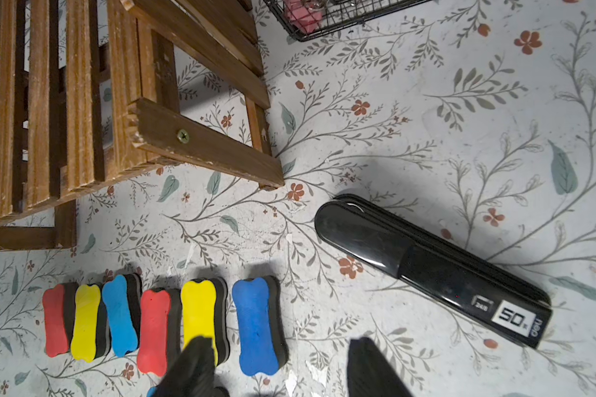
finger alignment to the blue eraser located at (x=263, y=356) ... 17 mm left; 159 mm down
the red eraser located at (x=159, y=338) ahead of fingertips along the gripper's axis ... 147 mm
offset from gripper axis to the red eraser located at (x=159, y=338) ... 118 mm left; 186 mm down
